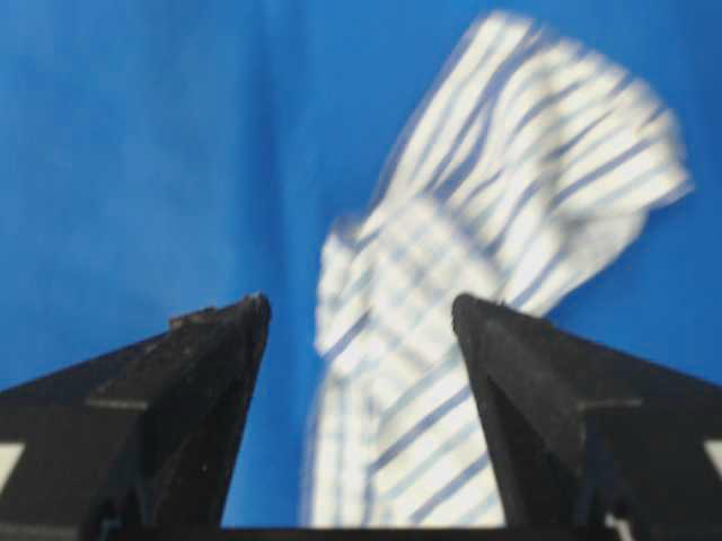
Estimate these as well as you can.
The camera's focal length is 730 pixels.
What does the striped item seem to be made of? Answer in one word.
Fabric
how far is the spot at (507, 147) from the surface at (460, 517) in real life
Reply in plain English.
It comes to 175 mm.
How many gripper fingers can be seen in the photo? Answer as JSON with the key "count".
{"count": 2}
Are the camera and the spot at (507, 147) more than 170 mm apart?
Yes
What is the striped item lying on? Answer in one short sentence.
The striped item is lying on a blue surface.
